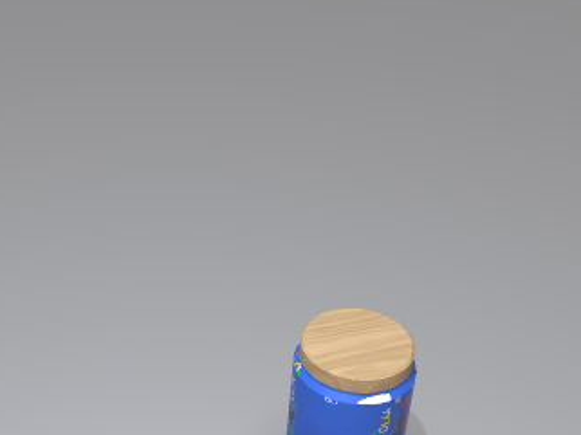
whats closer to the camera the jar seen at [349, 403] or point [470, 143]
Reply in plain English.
I'd say the jar seen at [349, 403].
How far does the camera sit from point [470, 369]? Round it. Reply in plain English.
Somewhere near 0.88 metres.
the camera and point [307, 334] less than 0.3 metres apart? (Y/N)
N.
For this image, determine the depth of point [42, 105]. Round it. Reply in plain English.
1.25 metres from the camera.
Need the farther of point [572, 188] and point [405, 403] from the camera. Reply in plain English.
That's point [572, 188].
